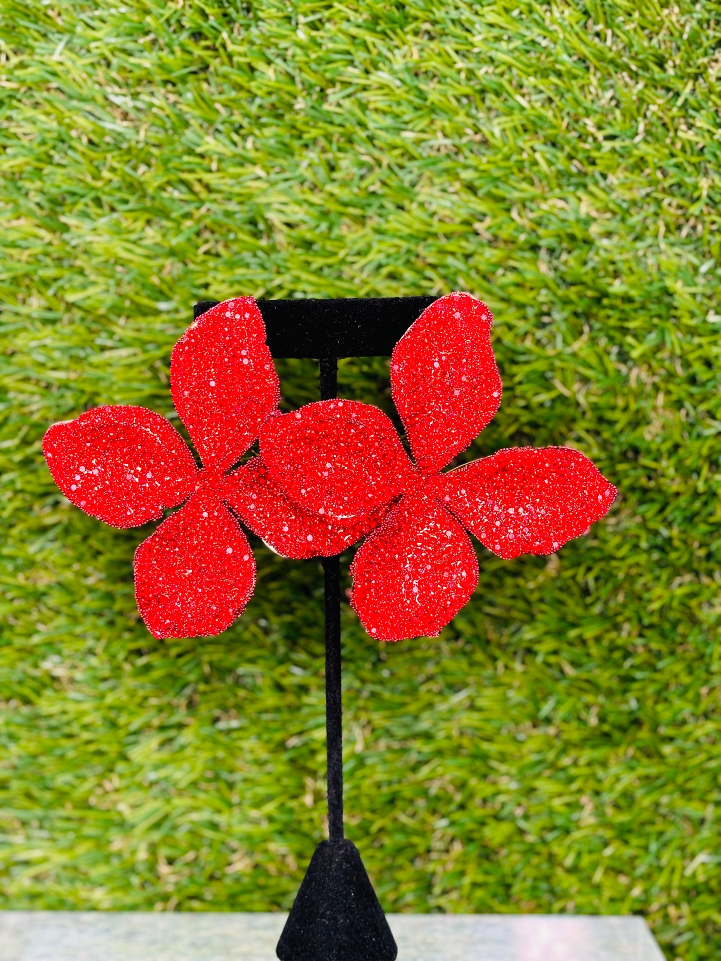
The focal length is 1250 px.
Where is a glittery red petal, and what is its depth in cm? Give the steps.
Pixel: (446, 380)
Edge pixels: (432, 470), (458, 293)
Span in the image = √((458 - 432)² + (470 - 293)²) = 179 px
Actual span ≈ 3.6 cm
Depth = focal length · actual span / span in the image = 1250 · 3.6 / 179 = 25.1 cm
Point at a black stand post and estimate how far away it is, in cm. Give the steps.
Pixel: (332, 646)
Edge pixels: (328, 357), (336, 838)
Span in the image = √((336 - 328)² + (838 - 357)²) = 481 px
Actual span ≈ 10.1 cm
Depth = focal length · actual span / span in the image = 1250 · 10.1 / 481 = 26.2 cm
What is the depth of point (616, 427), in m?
0.289
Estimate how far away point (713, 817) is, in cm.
29.5
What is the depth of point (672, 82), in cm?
28.5
